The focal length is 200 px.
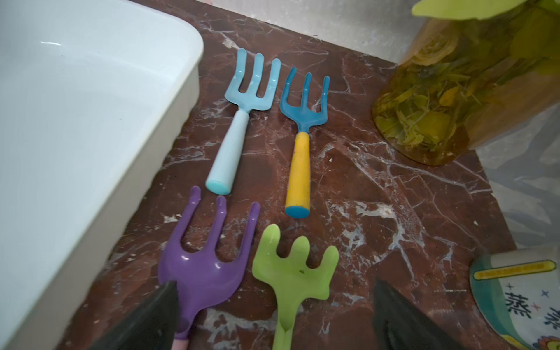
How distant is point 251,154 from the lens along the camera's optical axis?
240mm

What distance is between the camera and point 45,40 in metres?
0.243

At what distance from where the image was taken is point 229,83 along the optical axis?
0.957ft

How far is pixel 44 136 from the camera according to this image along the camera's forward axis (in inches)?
7.87

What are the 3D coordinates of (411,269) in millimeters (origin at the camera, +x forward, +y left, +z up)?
(208, -146, -92)

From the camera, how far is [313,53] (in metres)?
0.374

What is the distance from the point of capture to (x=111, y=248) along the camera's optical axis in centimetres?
15.5

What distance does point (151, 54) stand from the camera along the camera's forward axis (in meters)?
0.245

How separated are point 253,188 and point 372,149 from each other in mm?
183

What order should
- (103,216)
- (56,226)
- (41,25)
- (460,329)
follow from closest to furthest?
1. (103,216)
2. (56,226)
3. (460,329)
4. (41,25)

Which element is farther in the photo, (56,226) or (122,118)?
(122,118)

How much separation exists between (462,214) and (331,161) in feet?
0.593

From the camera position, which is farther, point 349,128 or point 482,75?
point 349,128

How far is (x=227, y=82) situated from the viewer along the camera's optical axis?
29.3 centimetres

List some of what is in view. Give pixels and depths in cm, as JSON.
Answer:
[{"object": "purple rake", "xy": [203, 267], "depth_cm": 17.2}, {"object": "green rake", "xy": [293, 269], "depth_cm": 17.8}]

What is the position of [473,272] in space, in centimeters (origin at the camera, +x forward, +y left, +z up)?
(21.2, -21.7, -9.7)

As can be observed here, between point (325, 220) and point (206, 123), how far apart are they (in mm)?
181

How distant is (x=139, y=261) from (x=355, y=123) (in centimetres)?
31.0
